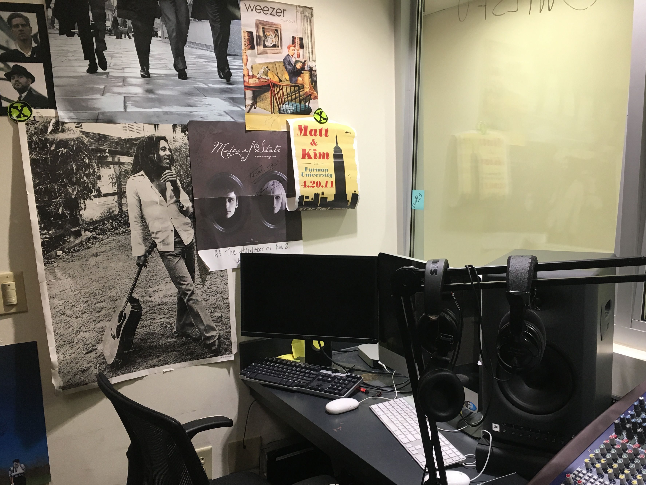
Query: What's the distance from my viewpoint to the black keyboard at (301, 377)?
Result: 2.02m.
Query: whats closer to the camera the black headphones at (440, 348) or the computer monitor at (309, 297)
Result: The black headphones.
Query: What's the overall length of the computer monitor at (309, 297)?
Result: 0.44m.
Query: The black headphones at (440, 348) length?
Result: 0.31m.
Query: Straight-line distance, the black headphones at (440, 348) to the computer monitor at (309, 297)?
Result: 0.92m.
